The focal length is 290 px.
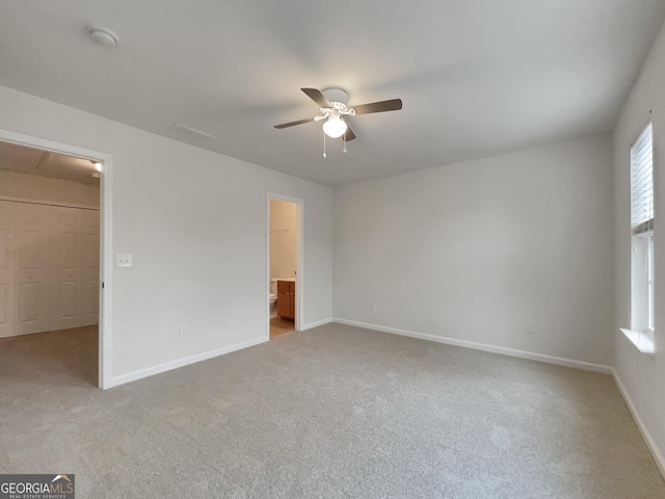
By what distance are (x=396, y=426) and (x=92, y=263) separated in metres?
5.76

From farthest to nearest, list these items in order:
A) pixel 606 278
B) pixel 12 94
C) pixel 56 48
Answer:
1. pixel 606 278
2. pixel 12 94
3. pixel 56 48

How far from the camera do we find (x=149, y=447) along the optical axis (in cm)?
183

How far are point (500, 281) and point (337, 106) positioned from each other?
2.92 metres

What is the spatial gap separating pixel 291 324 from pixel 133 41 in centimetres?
434

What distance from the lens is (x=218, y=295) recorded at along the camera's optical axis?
11.8ft

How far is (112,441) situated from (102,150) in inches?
95.1

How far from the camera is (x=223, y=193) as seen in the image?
363 cm

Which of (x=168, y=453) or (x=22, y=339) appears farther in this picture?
(x=22, y=339)

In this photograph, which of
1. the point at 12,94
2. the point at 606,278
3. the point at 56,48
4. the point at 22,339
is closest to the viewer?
the point at 56,48

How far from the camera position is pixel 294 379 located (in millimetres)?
2836

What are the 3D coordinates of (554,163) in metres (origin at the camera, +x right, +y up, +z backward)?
(2.52, 0.97, -3.25)

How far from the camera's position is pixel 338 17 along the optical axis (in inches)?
59.4

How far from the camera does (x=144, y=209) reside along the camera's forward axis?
294 cm

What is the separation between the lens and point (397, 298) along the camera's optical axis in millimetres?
4508

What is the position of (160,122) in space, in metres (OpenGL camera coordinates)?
(-1.63, 1.21, -2.72)

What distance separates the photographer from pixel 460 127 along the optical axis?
2.81 metres

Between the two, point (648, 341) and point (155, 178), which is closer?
point (648, 341)

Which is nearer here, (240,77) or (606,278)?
(240,77)

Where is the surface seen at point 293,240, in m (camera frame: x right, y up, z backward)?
(-0.84, 0.19, -6.20)

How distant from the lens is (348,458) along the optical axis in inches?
68.0

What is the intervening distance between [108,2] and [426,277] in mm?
4087

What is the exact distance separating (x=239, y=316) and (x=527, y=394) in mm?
3239
